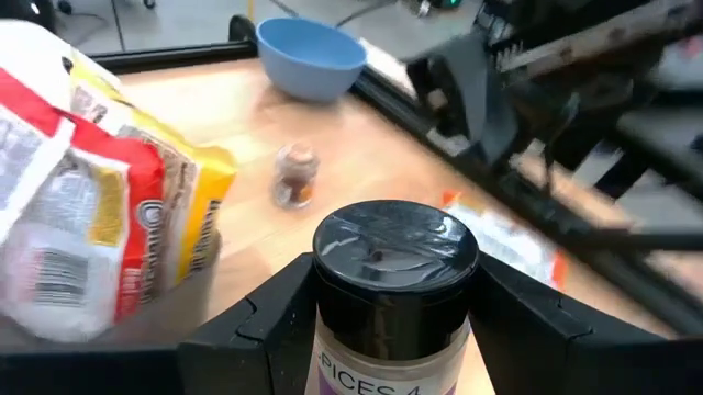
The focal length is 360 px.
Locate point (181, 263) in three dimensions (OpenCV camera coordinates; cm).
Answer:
(-9.5, 3.5, 19.5)

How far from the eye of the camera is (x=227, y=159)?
182mm

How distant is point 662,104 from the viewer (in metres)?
0.71

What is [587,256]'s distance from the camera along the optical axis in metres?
0.41

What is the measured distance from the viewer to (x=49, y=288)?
0.572ft

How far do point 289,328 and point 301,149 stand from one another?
0.888 ft

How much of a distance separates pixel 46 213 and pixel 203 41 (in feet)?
8.82

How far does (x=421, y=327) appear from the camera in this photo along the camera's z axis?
8.3 cm

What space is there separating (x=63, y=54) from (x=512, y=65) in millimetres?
374

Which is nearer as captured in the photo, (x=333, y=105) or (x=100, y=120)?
(x=100, y=120)

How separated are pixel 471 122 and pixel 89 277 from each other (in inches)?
7.85

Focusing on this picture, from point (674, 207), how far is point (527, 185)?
0.33 metres

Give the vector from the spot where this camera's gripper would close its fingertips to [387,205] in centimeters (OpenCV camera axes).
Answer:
(0.0, -1.8, 0.4)

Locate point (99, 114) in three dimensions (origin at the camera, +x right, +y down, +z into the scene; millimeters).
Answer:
(-140, -47, 193)

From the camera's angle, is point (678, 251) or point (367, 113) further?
point (367, 113)

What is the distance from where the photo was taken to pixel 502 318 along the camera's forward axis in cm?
7.9

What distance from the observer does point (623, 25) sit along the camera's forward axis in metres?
0.16

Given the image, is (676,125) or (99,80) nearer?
(99,80)

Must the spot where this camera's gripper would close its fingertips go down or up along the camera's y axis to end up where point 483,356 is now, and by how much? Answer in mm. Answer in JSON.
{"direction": "down", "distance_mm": 20}

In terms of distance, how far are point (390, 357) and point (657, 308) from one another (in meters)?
0.43

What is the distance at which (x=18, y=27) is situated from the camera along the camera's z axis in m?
0.31

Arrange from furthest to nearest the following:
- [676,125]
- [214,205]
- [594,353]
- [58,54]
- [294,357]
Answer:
[676,125] → [58,54] → [214,205] → [294,357] → [594,353]

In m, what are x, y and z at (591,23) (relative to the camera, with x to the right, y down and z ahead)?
(0.112, -0.084, 0.166)

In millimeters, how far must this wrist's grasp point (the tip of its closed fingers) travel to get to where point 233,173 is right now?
105

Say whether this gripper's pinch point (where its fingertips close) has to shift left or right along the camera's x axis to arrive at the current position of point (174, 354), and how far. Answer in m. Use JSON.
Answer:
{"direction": "left", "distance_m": 0.028}

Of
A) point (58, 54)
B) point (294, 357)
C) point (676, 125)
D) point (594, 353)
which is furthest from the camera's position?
point (676, 125)

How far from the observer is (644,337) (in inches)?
2.20
